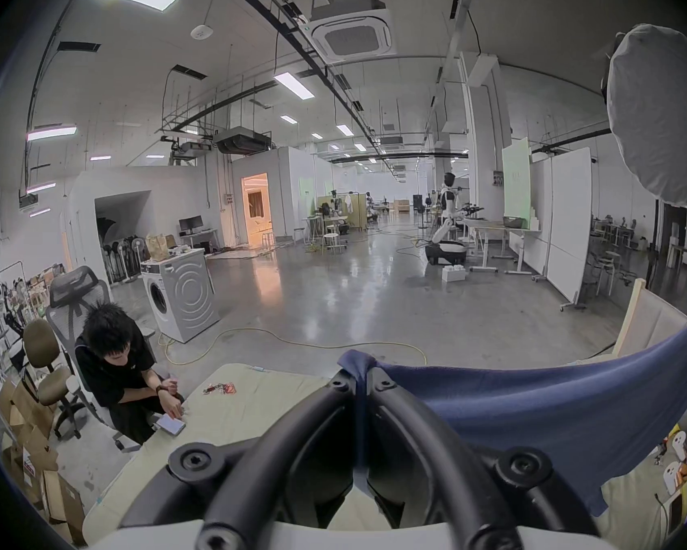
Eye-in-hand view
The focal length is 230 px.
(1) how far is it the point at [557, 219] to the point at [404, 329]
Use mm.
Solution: roughly 2482mm
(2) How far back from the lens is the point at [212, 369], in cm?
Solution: The point at [212, 369] sits about 157.6cm away.
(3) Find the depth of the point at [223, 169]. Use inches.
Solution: Estimated at 240.6in.
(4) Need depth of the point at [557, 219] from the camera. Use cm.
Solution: 203.3cm.
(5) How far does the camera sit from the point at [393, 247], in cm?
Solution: 507.1cm.
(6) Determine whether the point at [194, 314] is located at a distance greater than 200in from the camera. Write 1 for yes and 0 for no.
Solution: 0
